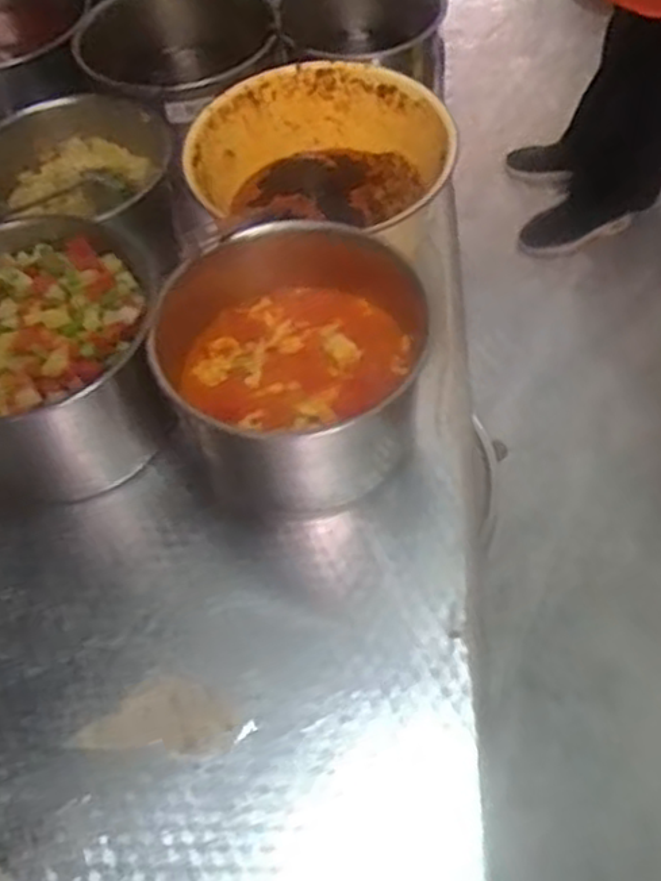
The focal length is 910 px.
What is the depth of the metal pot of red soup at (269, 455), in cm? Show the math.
Edge pixels: (286, 221), (286, 514)
Real size ≈ 19.3 cm
Apparent size = 514 - 221 = 293 px
Distance = focal length · real size / apparent size = 910 · 19.3 / 293 = 59.9 cm
